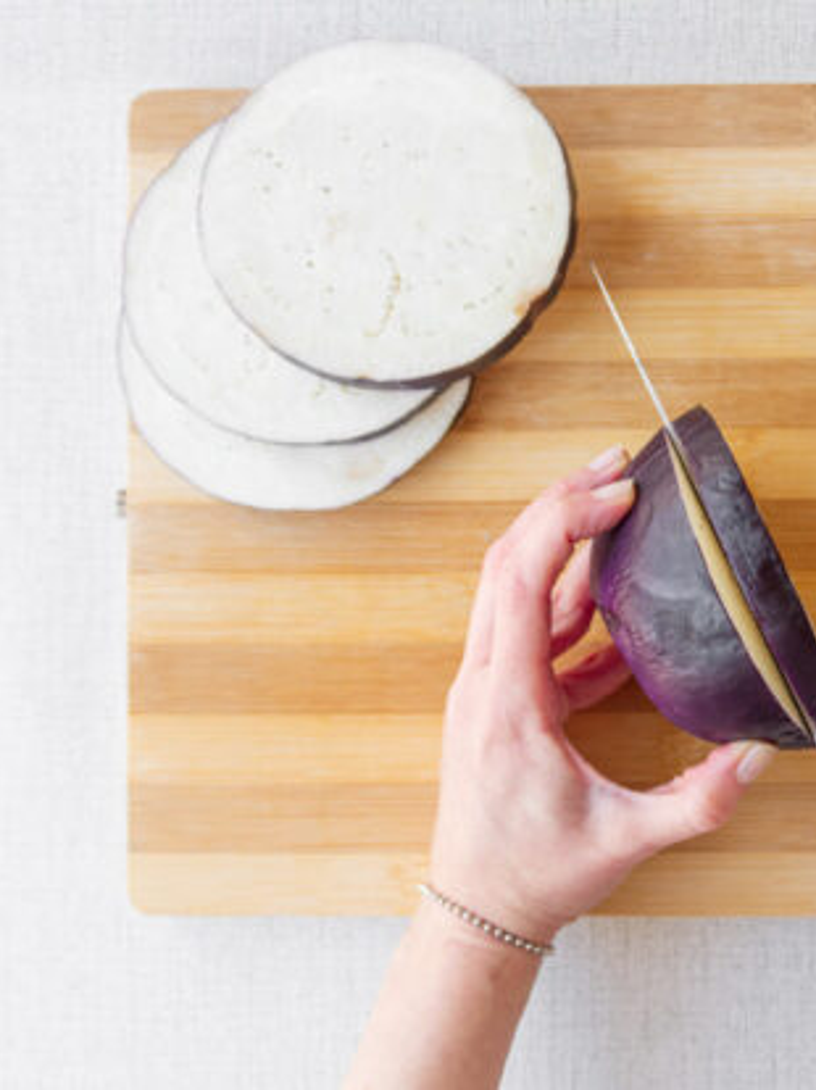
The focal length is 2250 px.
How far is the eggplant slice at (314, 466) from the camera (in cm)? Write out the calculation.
Edges: (116, 347), (468, 400)
Actual size ≈ 11.3 cm
Size in the image = sqrt((468 - 116)^2 + (400 - 347)^2) = 356 px
Depth = focal length * actual size / size in the image = 2250 * 11.3 / 356 = 71.4 cm
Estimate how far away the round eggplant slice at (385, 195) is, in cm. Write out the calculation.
Edges: (197, 213), (575, 213)
Actual size ≈ 11.6 cm
Size in the image = 575 - 197 = 378 px
Depth = focal length * actual size / size in the image = 2250 * 11.6 / 378 = 69.0 cm
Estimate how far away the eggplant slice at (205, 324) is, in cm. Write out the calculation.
Edges: (168, 163), (385, 431)
Actual size ≈ 10.8 cm
Size in the image = sqrt((385 - 168)^2 + (431 - 163)^2) = 345 px
Depth = focal length * actual size / size in the image = 2250 * 10.8 / 345 = 70.4 cm
